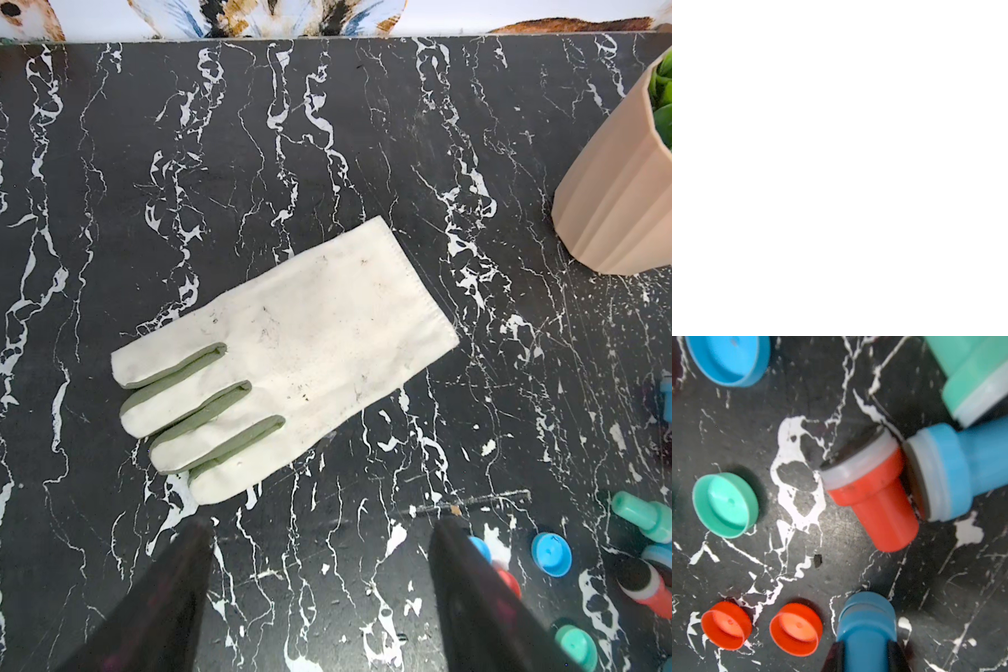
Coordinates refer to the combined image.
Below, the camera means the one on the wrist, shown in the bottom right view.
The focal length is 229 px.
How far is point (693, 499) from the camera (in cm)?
10.8
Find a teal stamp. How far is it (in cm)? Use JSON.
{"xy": [994, 362], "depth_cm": 4.9}
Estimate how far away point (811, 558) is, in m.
0.107
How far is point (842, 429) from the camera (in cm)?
8.4
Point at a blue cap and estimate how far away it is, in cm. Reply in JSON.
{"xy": [727, 349], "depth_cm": 7.9}
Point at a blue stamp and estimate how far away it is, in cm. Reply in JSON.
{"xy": [866, 617], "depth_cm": 9.0}
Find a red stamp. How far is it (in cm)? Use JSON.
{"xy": [870, 499], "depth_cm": 6.8}
